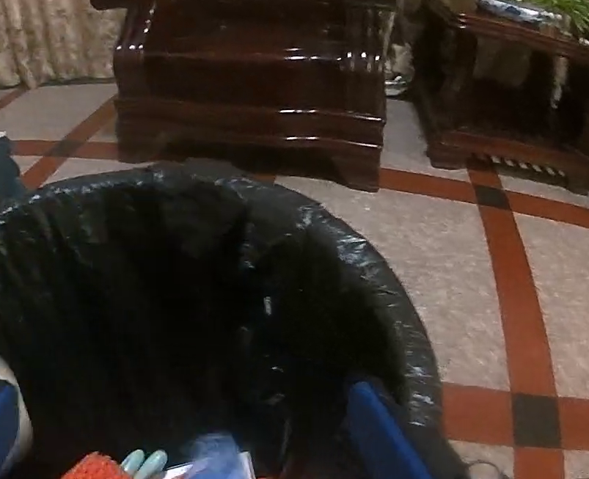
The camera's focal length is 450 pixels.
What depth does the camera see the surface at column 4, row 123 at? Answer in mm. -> approx. 1682 mm
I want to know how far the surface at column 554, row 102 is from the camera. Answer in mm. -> approx. 1683 mm
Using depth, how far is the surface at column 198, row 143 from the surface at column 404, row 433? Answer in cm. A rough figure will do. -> approx. 136 cm
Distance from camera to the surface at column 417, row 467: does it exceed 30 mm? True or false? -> true
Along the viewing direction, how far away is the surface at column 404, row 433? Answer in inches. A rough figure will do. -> approx. 4 in
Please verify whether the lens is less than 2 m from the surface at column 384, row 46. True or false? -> true
